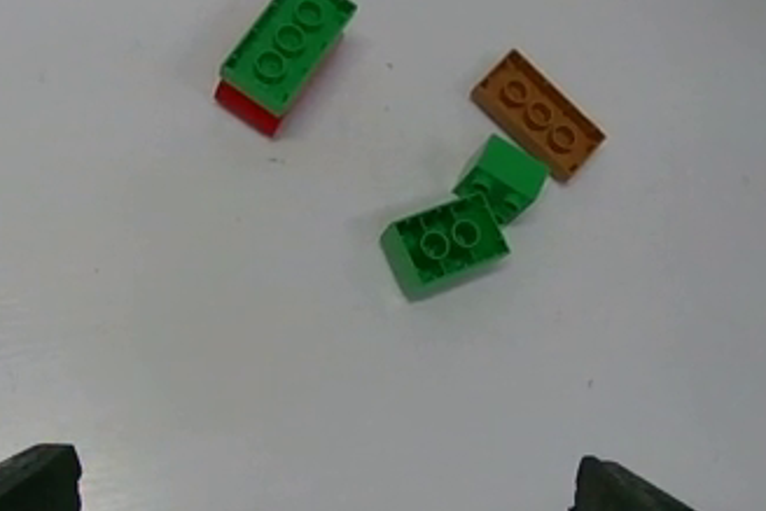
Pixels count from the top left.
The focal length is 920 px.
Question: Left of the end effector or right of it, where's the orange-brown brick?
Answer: right

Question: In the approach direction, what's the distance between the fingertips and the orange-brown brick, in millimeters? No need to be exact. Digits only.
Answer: 304

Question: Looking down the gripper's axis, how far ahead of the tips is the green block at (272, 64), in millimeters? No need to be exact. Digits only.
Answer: 268

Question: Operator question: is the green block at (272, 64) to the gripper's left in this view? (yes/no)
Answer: yes

